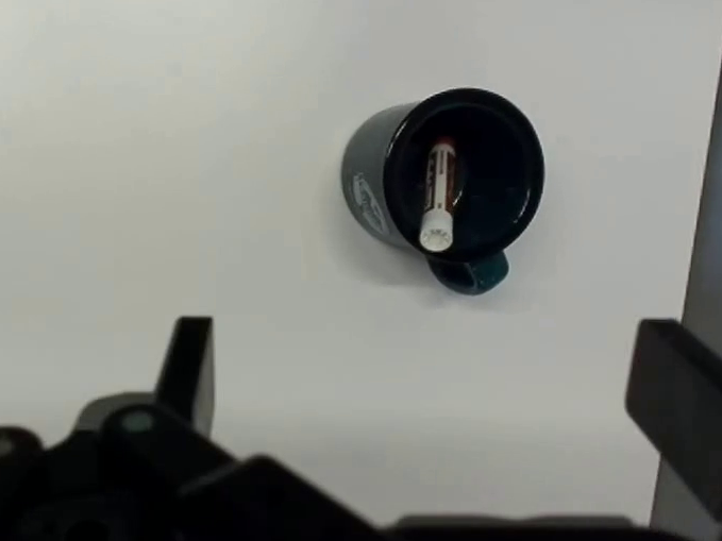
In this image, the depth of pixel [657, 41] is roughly 61.2 cm.
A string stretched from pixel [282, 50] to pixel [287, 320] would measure 18.3 cm.
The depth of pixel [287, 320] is 54.1 cm.
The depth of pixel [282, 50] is 51.4 cm.
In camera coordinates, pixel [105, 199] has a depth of 48.7 cm.
